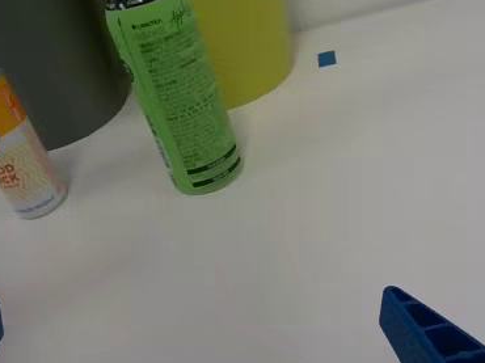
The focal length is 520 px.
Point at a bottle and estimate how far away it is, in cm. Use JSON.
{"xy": [155, 30], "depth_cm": 35.3}
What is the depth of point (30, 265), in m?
0.421
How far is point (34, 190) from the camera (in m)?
0.467
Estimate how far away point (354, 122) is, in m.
0.444
